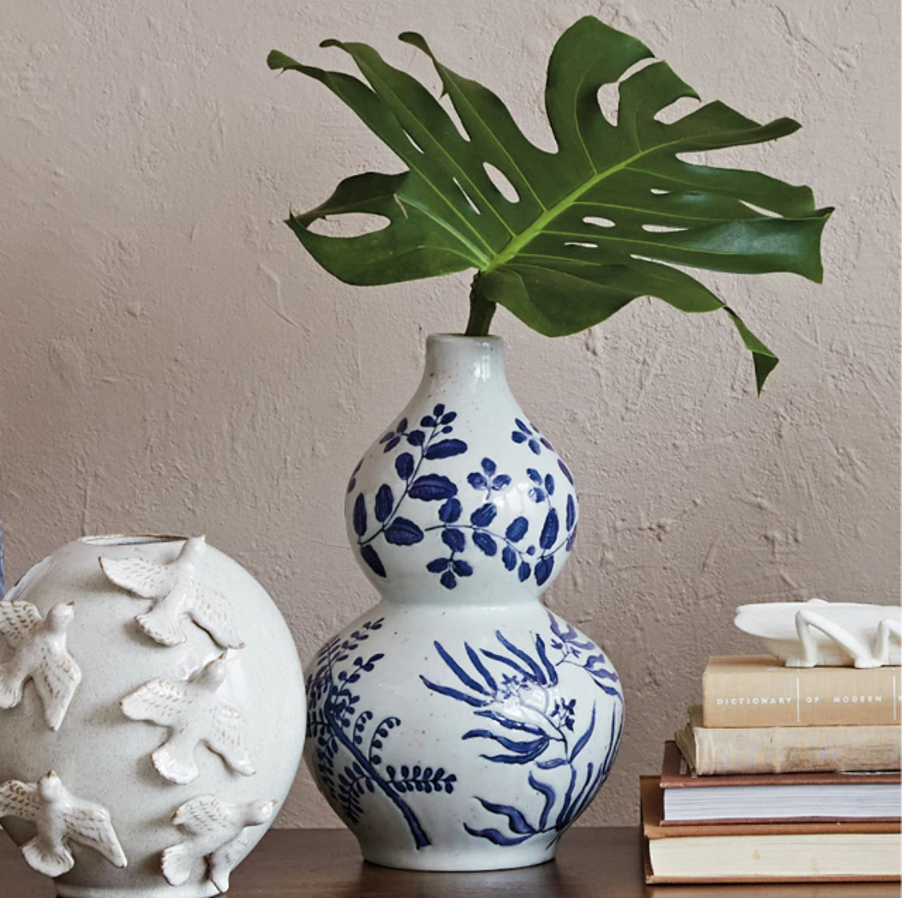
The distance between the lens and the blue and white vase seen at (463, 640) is 1.3 metres.
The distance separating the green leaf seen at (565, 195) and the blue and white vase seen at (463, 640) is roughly 0.3 metres.
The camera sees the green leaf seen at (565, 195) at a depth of 1.3 metres.
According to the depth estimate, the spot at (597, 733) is 1.3 metres from the camera.
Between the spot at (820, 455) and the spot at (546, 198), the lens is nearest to the spot at (546, 198).
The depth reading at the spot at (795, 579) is 1.6 metres.
